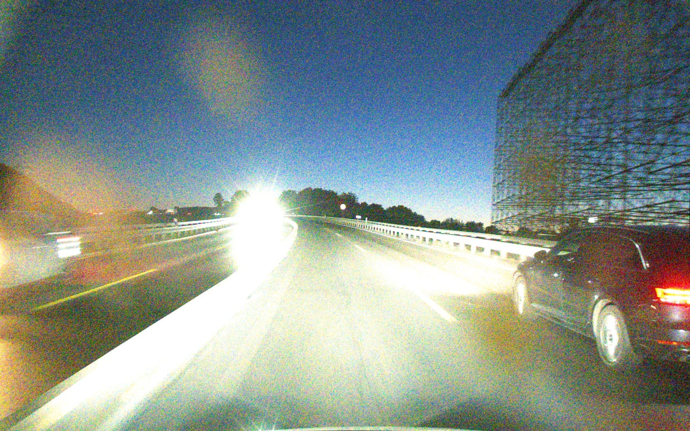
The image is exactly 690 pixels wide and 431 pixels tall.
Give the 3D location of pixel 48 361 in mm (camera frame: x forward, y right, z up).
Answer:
(6092, -3172, -1494)

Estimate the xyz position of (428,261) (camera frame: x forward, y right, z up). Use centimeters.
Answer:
(1996, 268, -162)

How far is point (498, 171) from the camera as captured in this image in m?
64.4

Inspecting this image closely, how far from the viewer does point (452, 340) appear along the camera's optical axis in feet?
23.8

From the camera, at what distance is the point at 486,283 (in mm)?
13400

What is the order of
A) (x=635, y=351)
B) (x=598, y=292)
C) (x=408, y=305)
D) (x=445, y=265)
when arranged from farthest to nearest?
(x=445, y=265), (x=408, y=305), (x=598, y=292), (x=635, y=351)

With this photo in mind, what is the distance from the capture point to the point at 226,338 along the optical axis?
721 cm

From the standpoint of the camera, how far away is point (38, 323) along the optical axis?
8006 mm

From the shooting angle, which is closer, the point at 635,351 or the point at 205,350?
the point at 635,351

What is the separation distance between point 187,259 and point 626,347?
624 inches

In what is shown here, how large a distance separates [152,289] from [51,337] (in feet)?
14.9

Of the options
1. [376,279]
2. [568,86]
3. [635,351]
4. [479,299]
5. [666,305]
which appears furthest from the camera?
[568,86]

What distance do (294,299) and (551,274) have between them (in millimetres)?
4827

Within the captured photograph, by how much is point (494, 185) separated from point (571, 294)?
61320 millimetres

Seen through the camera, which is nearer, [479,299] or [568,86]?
[479,299]

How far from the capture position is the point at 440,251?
2553 cm

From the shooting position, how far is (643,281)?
18.3 feet

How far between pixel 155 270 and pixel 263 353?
10.0m

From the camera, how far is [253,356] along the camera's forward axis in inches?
251

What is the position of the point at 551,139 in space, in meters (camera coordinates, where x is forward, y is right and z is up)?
(51.61, 17.90, 6.16)

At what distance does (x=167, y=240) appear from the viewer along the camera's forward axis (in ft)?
106

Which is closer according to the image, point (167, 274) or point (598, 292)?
point (598, 292)

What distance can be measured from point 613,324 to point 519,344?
4.38ft
